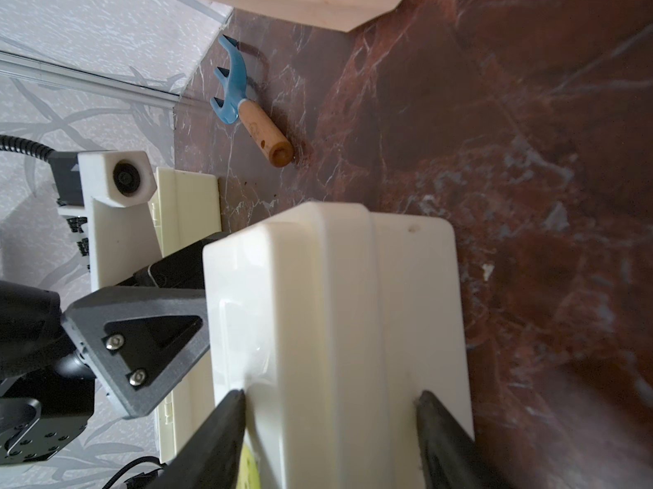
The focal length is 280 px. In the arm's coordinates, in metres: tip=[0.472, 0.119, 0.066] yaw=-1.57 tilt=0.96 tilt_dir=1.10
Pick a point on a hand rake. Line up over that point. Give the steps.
Hand rake: pixel (240, 105)
Going straight down, the gripper lands at: (329, 401)
Gap right in the image ≈ -0.193 m
Gap up in the image ≈ 0.157 m
Image right, in the arm's axes = (cos(yaw), sin(yaw)) = (cos(-1.57), sin(-1.57)) = (0.001, -1.000)
Image up, in the arm's axes = (-sin(yaw), cos(yaw)) = (1.000, 0.001)
Move = gap right × image right + gap up × image up = -0.193 × (0.001, -1.000) + 0.157 × (1.000, 0.001) = (0.157, 0.193) m
Target = tip + move = (0.472, 0.119) + (0.157, 0.193) = (0.629, 0.312) m
Length of the move = √(0.157² + 0.193²) = 0.249 m
Lined up before the move (within 0.02 m)? 0.249 ≥ 0.02, so no
